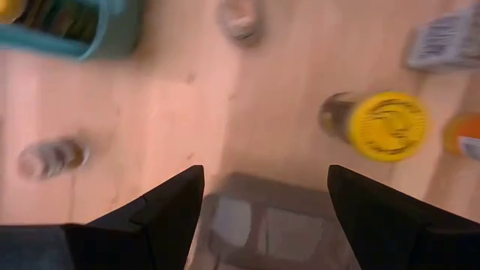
<question>Nudging the yellow lid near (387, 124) sideways with fingers on its right side in the camera's view: away from the gripper or toward the gripper?</question>
<answer>toward the gripper</answer>
<question>If this photo were rotated a quarter turn clockwise, which part would the yellow lid end up in, bottom or top?</question>
<answer>bottom</answer>
